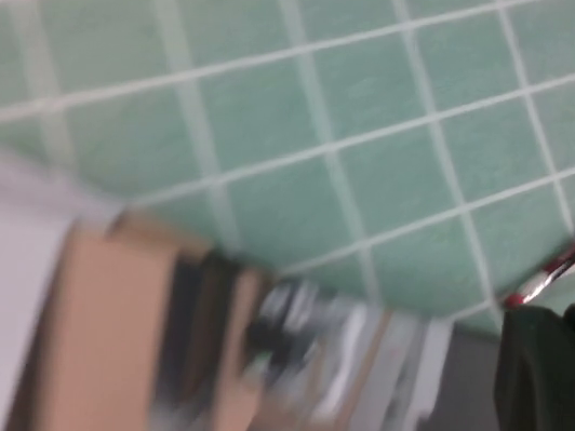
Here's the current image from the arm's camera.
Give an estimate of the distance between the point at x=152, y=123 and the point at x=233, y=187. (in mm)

around 37 mm

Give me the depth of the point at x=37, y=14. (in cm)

around 23.6 cm

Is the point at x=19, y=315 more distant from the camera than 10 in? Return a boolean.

false

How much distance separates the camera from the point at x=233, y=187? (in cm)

around 24.3 cm

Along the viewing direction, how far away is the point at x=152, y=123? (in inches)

around 9.4 in

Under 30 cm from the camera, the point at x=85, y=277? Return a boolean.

true

